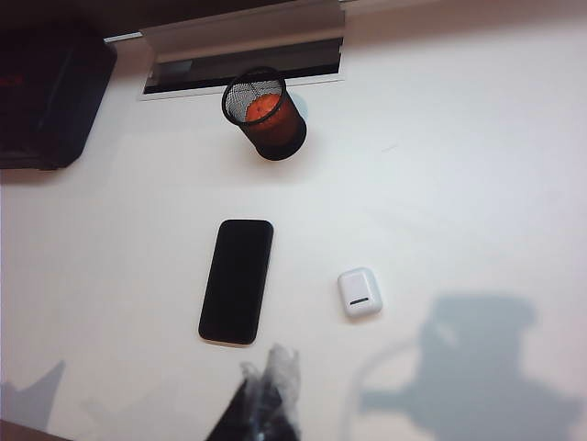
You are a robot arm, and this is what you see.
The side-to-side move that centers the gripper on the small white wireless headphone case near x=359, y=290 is 2.9 inches to the right.
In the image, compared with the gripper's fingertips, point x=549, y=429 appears lower.
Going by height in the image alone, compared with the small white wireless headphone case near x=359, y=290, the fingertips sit lower.
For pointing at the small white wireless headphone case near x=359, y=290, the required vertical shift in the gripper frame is down.
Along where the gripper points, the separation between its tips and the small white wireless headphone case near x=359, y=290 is 12.0 inches.
